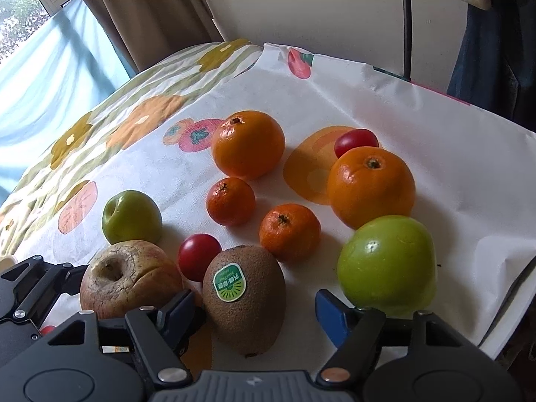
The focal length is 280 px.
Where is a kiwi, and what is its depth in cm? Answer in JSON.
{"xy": [248, 321], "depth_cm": 13.7}
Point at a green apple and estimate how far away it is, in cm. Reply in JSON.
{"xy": [386, 271], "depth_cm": 11.6}
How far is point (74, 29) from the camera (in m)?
0.951
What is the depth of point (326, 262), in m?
0.174
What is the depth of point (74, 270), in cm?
16.5
